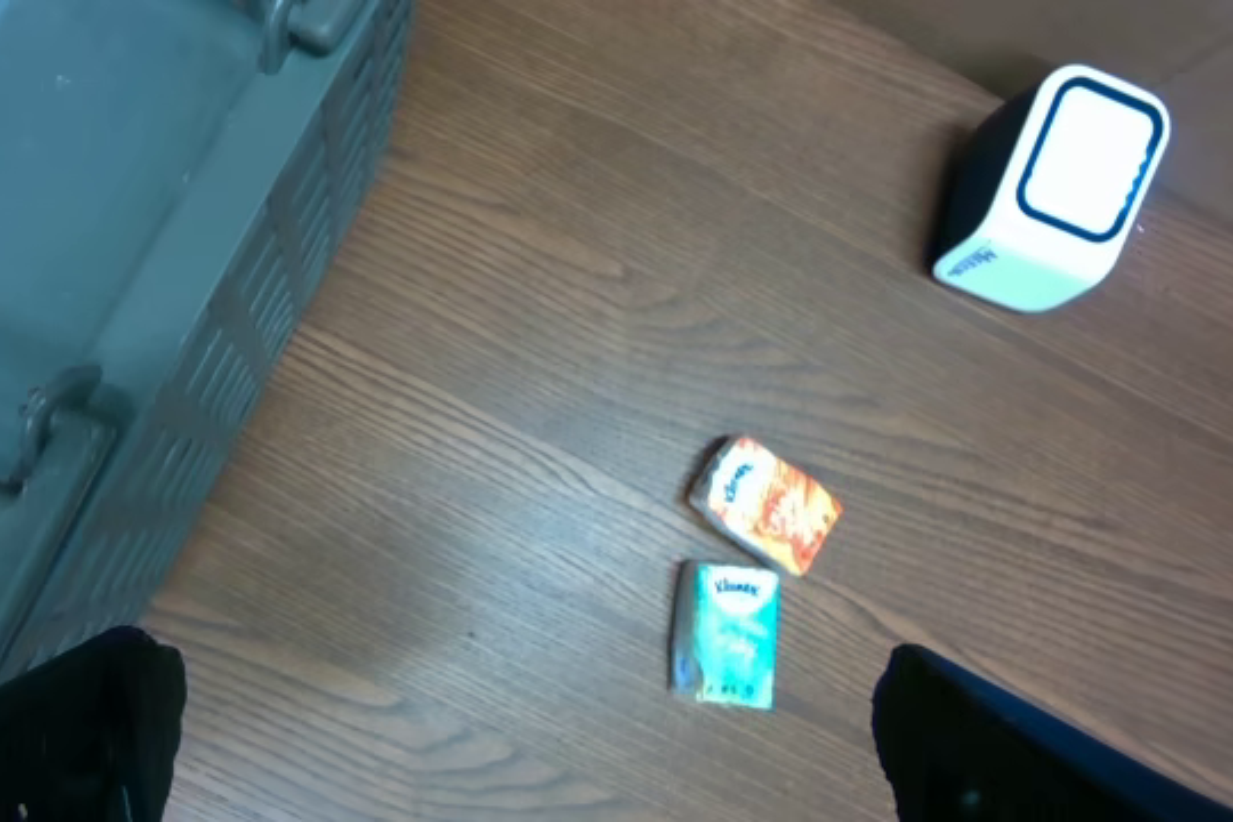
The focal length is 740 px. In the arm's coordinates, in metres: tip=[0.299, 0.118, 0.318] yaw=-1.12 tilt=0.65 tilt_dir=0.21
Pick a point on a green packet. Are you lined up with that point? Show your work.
Green packet: pixel (727, 613)
Where the gripper would land if lowered vertically: (415, 576)
Offset right in the image ≈ 0.168 m
Offset up in the image ≈ -0.018 m
Image right, in the arm's axes = (cos(yaw), sin(yaw)) = (cos(-1.12), sin(-1.12)) = (0.436, -0.900)
Image up, in the arm's axes = (-sin(yaw), cos(yaw)) = (0.900, 0.436)
Move = offset right * image right + offset up * image up = 0.168 * (0.436, -0.900) + (-0.018) * (0.900, 0.436) = (0.057, -0.159) m
New position = tip + move = (0.299, 0.118) + (0.057, -0.159) = (0.356, -0.041) m
Length of the move = sqrt(0.057^2 + (-0.159)^2) = 0.169 m
Lined up (within 0.02 m)? 0.169 >= 0.02, so no
